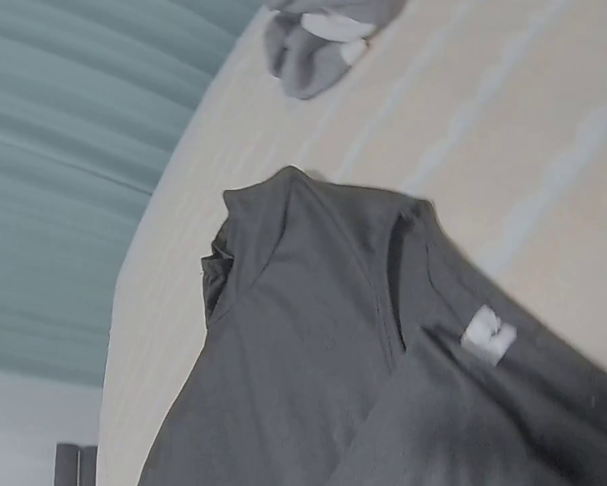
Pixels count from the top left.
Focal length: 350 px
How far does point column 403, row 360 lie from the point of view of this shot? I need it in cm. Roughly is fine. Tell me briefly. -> The camera is separated from point column 403, row 360 by 16 centimeters.
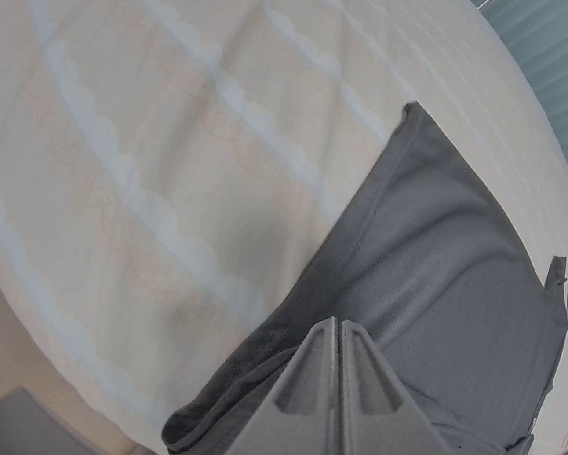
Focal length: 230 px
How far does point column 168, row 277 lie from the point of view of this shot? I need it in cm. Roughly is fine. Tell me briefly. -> The camera is separated from point column 168, row 277 by 11 centimeters.
